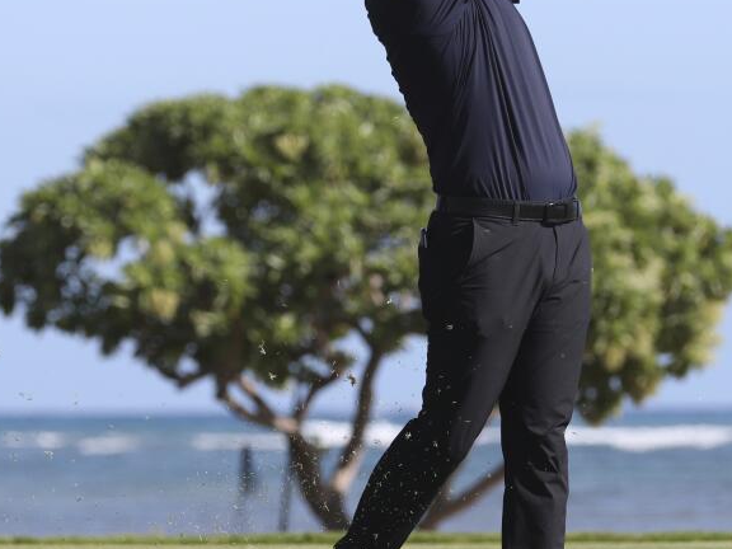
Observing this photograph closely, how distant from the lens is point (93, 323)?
1795 inches

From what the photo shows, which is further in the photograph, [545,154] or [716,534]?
[716,534]

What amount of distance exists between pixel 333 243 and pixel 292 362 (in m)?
2.05

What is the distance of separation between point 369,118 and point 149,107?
256cm

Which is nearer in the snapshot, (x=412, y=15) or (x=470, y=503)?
(x=412, y=15)

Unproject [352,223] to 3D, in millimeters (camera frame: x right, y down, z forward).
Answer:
(-139, -535, 44798)

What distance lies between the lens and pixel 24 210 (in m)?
46.7

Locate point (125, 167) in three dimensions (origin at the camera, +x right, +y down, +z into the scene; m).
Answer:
(-2.56, -1.14, 45.98)

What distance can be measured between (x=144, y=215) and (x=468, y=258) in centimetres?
3266

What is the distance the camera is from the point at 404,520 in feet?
43.2

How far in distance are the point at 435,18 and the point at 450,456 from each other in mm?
1333

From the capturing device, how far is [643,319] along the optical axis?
4604cm

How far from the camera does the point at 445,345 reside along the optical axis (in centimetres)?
1272

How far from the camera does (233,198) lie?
4586 centimetres

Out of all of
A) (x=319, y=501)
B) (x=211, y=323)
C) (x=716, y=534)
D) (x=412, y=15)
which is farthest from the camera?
(x=211, y=323)

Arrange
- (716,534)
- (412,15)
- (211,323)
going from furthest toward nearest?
(211,323) → (716,534) → (412,15)

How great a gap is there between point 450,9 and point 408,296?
3281 cm

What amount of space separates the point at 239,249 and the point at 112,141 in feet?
11.1

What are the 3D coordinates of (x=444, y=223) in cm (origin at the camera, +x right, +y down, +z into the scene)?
(23, -15, 1268)

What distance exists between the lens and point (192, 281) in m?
44.6

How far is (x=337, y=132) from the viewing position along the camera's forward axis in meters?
45.4

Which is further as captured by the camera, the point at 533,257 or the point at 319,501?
the point at 319,501

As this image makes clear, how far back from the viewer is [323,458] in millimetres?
47054
